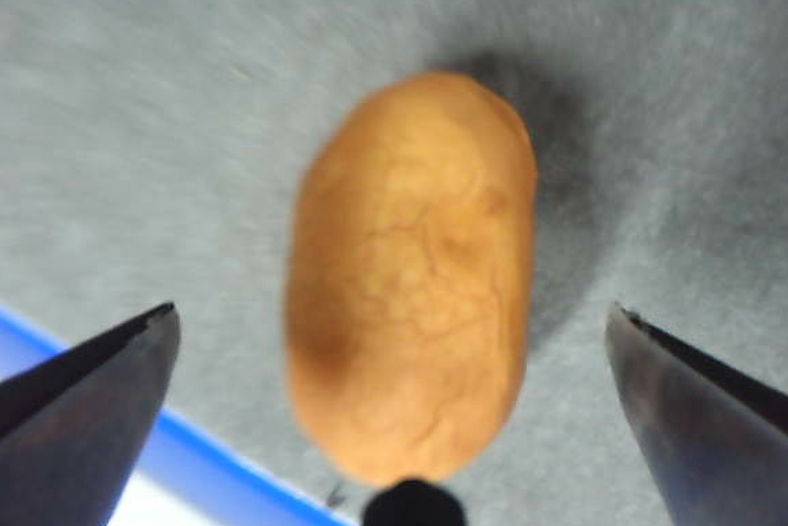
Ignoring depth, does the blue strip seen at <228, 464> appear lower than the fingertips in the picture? Yes.
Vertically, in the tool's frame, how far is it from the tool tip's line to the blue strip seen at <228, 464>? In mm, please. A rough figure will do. 80 millimetres down.
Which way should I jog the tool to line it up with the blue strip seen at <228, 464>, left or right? Left.
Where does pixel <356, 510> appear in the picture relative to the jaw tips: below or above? Below.
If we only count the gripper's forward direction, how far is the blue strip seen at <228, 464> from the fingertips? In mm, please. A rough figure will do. Approximately 53 millimetres.
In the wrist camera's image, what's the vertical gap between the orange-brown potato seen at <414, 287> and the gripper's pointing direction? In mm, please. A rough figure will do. 13 millimetres up.
